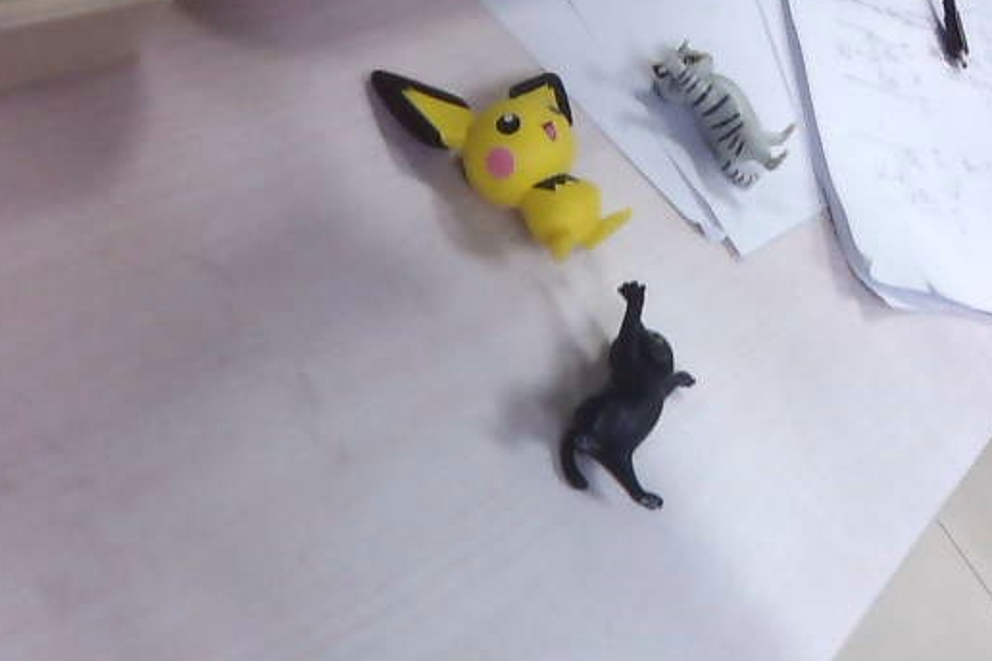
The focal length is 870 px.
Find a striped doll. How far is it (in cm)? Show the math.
Position in the image: (721, 114)
Endpoints: (663, 53), (776, 166)
Apparent span = sqrt((776 - 663)**2 + (166 - 53)**2) = 160 px
Physical span ~ 5.8 cm
Distance from the camera = focal length * physical span / apparent span = 870 * 5.8 / 160 = 31.5 cm
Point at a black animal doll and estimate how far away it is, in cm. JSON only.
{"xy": [625, 406], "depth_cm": 23.8}
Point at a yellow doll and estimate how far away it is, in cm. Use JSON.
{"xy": [520, 150], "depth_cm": 24.5}
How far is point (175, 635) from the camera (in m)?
0.181
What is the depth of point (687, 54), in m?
0.313
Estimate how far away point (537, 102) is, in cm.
25.4
